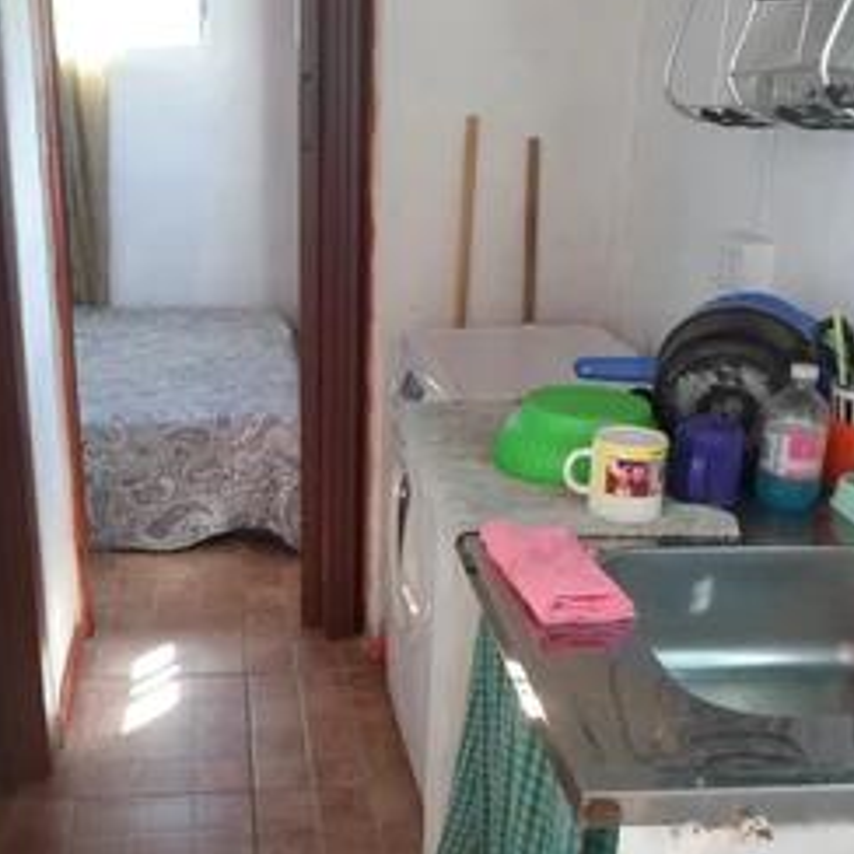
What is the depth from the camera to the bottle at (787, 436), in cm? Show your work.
Edges: (802, 361), (784, 511)
Actual size across the view ≈ 17.1 cm
Size in pixels = √((802 − 784)² + (511 − 361)²) = 151 px
Focal length ≈ 1110 px
Distance from the camera = focal length × actual size / size in pixels = 1110 × 17.1 / 151 = 125.7 cm
